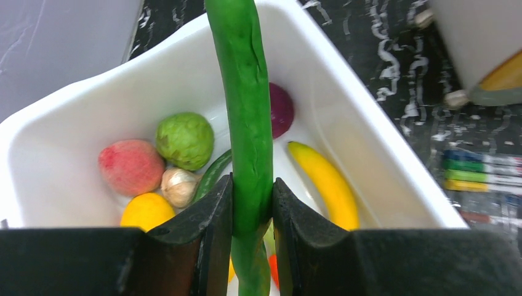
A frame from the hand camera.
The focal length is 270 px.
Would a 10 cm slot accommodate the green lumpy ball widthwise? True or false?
True
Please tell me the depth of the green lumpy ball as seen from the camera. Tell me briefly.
29.7 cm from the camera.
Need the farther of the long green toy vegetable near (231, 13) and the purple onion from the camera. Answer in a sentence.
I think the purple onion.
